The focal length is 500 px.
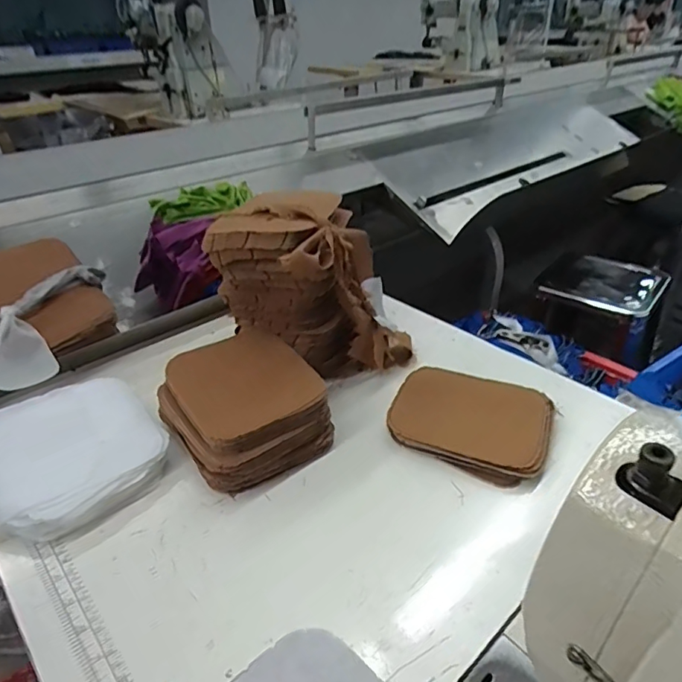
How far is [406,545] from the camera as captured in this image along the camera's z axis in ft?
1.319

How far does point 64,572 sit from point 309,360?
0.287m

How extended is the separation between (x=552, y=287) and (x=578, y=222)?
57.0 cm

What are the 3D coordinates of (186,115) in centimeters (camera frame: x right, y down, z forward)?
(-60.7, -88.5, 198.3)

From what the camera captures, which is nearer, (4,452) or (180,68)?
(4,452)

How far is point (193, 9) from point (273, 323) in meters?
1.760

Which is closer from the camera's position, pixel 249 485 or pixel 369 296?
pixel 249 485

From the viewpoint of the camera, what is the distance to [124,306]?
30.70 inches

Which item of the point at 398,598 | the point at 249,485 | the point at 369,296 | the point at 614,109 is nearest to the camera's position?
the point at 398,598

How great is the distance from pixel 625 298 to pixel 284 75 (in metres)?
1.642

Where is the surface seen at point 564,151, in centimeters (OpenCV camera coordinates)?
(70.8, -60.0, 159.8)

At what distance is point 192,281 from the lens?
0.713 metres

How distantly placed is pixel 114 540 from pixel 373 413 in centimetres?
25.5

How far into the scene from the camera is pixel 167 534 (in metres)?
0.403

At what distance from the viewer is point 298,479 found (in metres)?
0.454

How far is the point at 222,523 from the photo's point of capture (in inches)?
16.19

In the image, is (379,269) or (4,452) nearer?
(4,452)

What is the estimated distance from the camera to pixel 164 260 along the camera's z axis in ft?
2.377

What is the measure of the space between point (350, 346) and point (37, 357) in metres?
0.327

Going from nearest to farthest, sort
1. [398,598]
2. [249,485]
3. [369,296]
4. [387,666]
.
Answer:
[387,666] < [398,598] < [249,485] < [369,296]

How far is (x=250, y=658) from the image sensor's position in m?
0.324

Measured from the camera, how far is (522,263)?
1.770 m

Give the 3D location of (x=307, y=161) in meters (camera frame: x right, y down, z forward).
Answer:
(-0.080, -0.425, 1.199)
